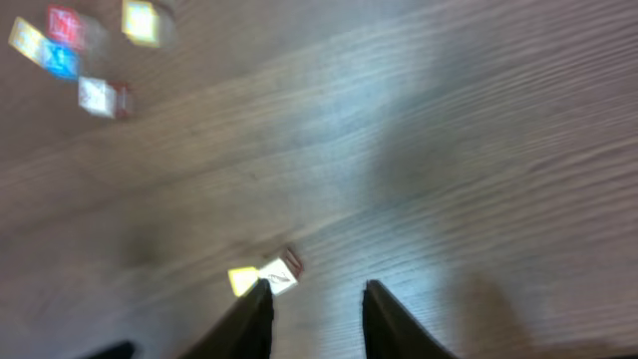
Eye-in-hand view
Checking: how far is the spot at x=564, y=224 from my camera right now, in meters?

0.29 meters.

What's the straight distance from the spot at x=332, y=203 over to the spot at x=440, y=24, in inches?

8 inches.

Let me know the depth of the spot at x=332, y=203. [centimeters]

33 centimeters.

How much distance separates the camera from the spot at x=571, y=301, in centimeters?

30 centimeters.

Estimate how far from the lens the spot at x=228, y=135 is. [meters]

0.34 meters.

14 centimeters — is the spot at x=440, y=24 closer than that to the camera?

No.

